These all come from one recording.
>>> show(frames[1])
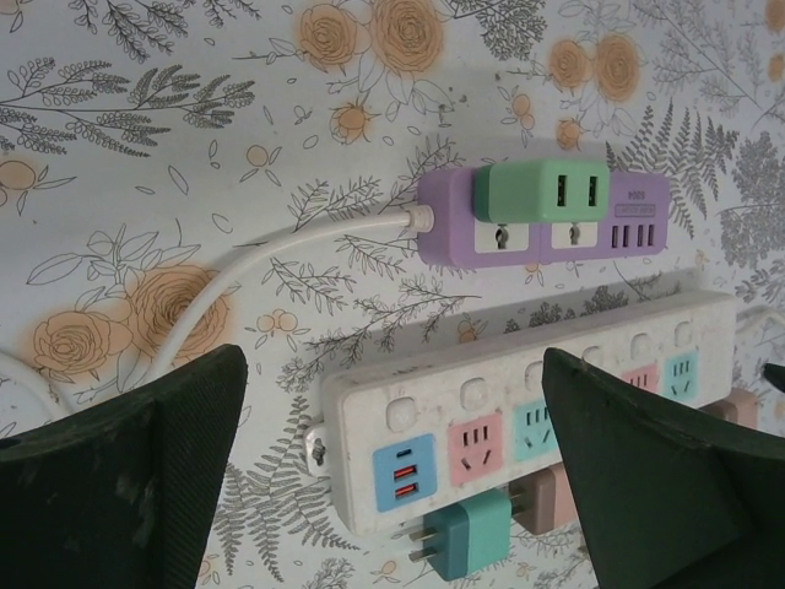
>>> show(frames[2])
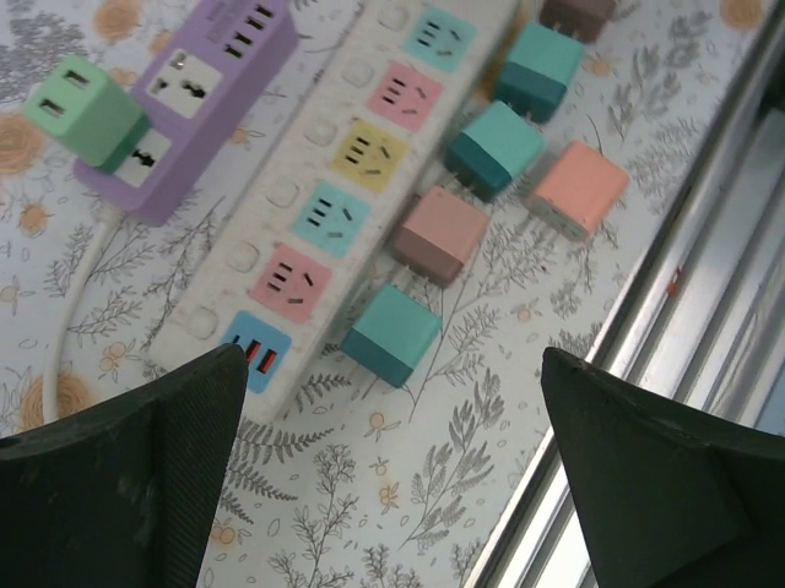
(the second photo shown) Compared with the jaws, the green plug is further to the left in the image.
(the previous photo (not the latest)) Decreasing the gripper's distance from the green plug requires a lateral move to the right.
